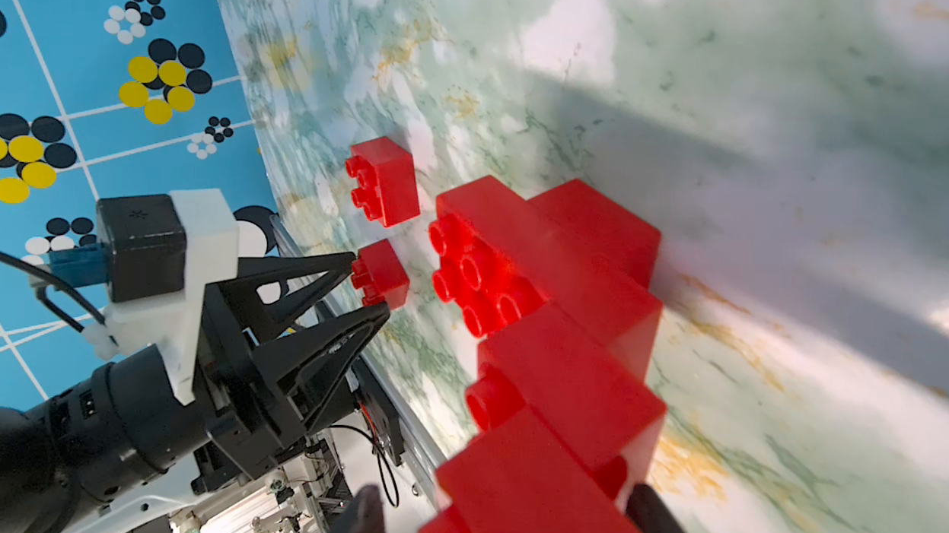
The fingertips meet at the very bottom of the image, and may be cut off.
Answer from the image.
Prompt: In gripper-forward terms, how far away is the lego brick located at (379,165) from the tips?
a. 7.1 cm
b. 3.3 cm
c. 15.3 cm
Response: c

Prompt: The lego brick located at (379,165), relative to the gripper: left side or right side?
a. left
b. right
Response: a

